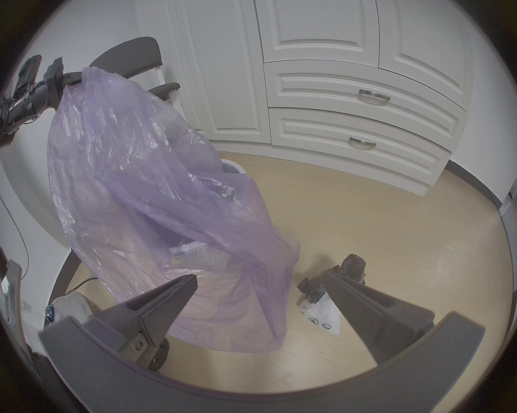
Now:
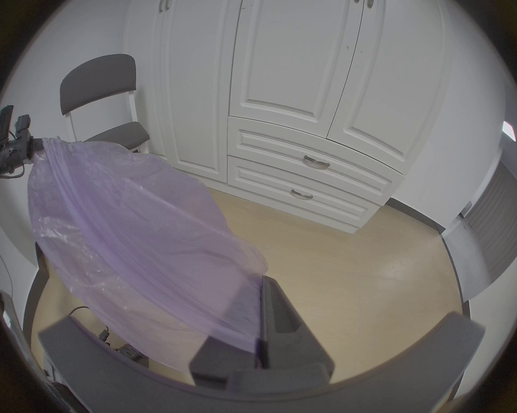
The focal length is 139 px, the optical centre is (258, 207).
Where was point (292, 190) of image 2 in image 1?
[349, 138]
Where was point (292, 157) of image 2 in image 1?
[345, 94]
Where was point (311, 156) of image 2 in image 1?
[368, 89]
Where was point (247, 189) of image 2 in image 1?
[295, 146]
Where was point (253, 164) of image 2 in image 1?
[300, 111]
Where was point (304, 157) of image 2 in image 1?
[360, 92]
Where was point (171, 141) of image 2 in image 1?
[205, 110]
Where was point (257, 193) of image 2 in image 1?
[307, 149]
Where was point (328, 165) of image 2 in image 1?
[388, 99]
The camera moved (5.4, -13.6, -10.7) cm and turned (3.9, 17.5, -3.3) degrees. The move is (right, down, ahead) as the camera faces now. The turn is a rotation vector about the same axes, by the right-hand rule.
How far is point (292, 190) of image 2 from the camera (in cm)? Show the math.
Same point in image 1: (349, 138)
Lens distortion: too large to triangulate
Estimated depth ≈ 66.7 cm
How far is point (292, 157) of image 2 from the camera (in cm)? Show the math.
Same point in image 1: (345, 94)
Lens distortion: too large to triangulate
Estimated depth ≈ 55.4 cm
